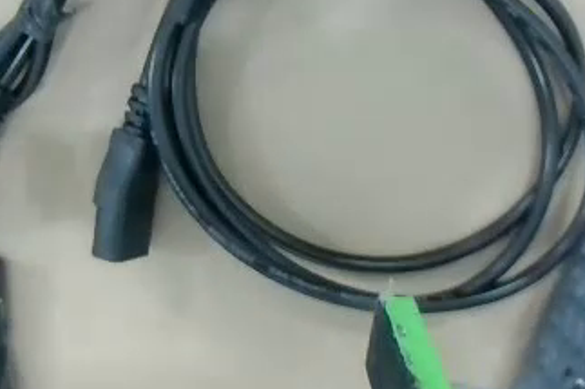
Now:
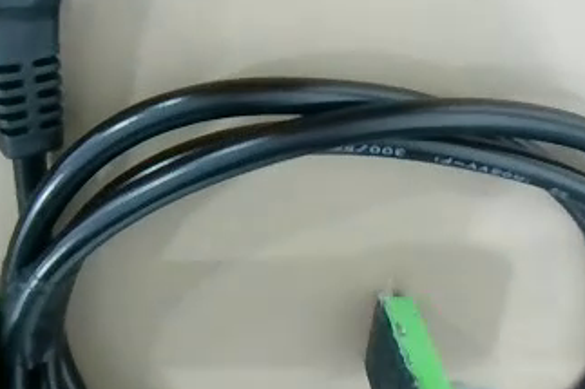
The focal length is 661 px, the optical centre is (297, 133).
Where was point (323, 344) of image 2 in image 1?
[350, 97]
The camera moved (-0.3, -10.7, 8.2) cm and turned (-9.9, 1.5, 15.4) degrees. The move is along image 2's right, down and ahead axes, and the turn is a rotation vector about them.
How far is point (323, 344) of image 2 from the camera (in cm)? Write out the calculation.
Match in image 1: (350, 97)
Lens distortion: too large to triangulate
Depth ≈ 15.1 cm
